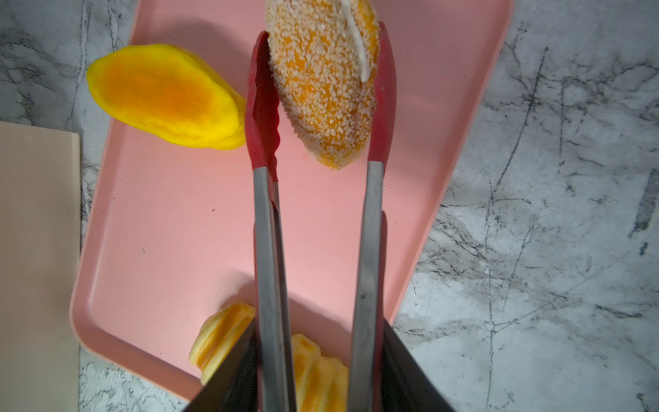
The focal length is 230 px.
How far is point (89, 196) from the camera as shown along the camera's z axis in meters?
0.219

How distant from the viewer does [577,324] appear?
173mm

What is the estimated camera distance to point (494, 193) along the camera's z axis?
17.4 centimetres

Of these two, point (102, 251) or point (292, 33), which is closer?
point (292, 33)

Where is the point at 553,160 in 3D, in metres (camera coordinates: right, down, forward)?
(0.170, -0.026, 0.167)

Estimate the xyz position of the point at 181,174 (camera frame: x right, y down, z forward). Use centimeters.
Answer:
(-12.0, -1.9, 20.0)

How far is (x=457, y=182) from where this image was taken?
17.7 cm

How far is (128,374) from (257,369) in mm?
249

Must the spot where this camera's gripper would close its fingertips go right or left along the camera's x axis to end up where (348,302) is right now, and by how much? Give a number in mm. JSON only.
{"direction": "right", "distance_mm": 24}

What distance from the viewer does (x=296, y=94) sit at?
0.345 ft

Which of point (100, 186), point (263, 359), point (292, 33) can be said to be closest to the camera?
point (263, 359)

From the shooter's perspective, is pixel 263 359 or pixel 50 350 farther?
pixel 50 350

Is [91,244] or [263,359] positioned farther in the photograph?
[91,244]

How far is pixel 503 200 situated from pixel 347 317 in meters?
0.148

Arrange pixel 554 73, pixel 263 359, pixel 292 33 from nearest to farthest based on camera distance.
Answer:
pixel 263 359, pixel 292 33, pixel 554 73

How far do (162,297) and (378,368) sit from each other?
21.9 cm

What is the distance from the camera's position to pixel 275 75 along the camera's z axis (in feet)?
0.348

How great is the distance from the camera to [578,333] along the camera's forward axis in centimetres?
17.3

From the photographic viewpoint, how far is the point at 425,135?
17.3 cm

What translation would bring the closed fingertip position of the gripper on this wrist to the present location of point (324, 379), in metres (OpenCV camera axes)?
(0.005, 0.073, 0.072)

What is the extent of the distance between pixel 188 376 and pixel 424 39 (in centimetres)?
33.3

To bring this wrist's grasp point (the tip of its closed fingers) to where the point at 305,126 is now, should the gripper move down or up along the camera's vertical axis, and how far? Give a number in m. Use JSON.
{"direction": "up", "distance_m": 0.082}

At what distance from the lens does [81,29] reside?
208 millimetres

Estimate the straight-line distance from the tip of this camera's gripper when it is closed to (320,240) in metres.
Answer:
0.096

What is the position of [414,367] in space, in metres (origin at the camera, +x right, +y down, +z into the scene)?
(0.028, 0.046, 0.067)

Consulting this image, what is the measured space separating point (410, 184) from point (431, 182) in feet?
0.050

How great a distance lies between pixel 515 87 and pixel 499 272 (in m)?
0.130
